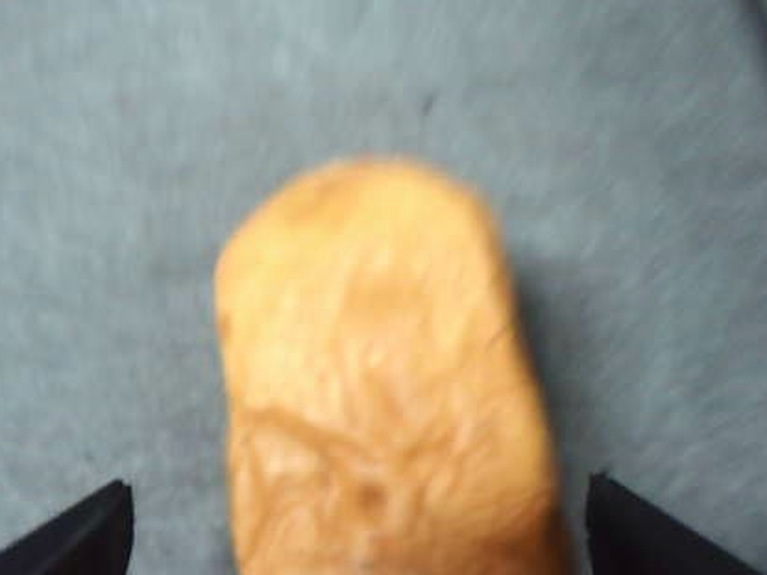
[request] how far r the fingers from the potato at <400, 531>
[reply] 12 millimeters
